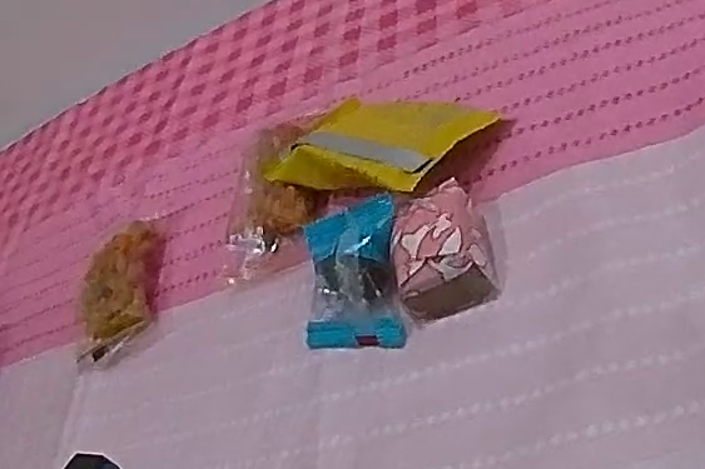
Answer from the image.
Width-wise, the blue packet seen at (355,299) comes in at 1.3 in.
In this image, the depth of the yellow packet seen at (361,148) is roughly 13.1 in.
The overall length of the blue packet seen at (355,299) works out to 2.2 in.
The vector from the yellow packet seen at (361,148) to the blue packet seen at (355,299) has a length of 2.9 in.
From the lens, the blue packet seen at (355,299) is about 11.6 in away.
